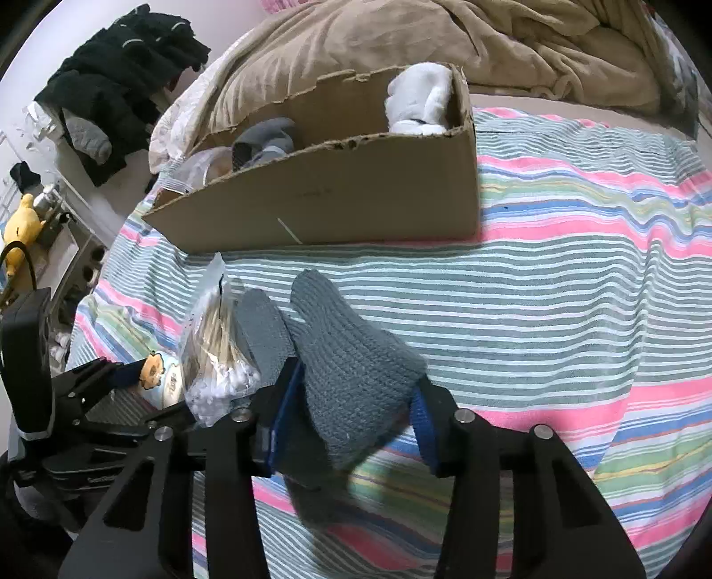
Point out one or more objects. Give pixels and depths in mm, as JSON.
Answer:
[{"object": "cardboard box", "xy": [356, 195], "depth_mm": 124}, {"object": "grey sock", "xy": [352, 379], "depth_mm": 100}]

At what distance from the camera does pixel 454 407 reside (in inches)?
3.23

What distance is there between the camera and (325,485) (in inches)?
4.58

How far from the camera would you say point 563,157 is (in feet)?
0.494

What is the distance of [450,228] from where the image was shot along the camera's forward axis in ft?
0.427

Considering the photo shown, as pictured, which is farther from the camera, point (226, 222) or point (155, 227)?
point (155, 227)

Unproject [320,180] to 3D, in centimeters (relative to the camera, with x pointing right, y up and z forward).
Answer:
(-1.4, 5.2, 11.9)

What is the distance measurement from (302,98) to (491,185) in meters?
0.167

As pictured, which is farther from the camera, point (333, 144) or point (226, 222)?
point (226, 222)

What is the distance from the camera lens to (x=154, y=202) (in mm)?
193

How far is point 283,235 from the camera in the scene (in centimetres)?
17.0

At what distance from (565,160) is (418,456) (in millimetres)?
230

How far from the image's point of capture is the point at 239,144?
182mm

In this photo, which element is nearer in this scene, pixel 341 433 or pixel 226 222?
pixel 341 433

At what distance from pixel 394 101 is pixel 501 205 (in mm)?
99

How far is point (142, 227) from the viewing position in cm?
33.2

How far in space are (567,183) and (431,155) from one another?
0.372 feet

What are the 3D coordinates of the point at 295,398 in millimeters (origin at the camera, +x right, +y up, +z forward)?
(-22, -41, 100)
